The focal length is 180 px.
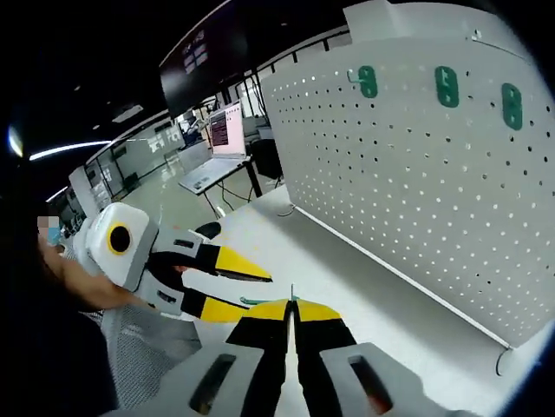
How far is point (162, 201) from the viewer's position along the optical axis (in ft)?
10.651

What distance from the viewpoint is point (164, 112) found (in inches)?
174.12

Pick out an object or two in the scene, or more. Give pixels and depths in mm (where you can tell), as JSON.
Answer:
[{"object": "hook", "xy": [292, 294]}, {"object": "white pegboard", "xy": [416, 191], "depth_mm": 197}, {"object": "laptop", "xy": [224, 130], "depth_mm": 742}]

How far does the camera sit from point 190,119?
14.326ft

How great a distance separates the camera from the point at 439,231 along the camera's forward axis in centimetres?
18.6

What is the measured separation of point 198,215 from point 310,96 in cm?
256.0

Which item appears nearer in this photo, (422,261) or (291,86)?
(422,261)

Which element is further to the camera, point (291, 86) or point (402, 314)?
point (291, 86)

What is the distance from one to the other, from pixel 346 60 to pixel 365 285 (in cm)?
36.4

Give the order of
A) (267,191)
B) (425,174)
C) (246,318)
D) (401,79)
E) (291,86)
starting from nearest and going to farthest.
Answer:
1. (246,318)
2. (401,79)
3. (425,174)
4. (291,86)
5. (267,191)

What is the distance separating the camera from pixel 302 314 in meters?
0.084

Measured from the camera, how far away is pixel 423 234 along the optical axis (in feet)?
0.698

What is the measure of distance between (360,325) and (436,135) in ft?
0.940

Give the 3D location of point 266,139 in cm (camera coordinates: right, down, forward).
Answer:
(-33.6, -114.4, 267.3)

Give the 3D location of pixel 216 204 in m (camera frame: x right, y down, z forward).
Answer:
(-1.027, -0.125, 2.481)

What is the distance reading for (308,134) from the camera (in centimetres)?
33.1

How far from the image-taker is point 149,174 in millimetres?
4531

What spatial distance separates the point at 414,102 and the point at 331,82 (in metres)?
0.129
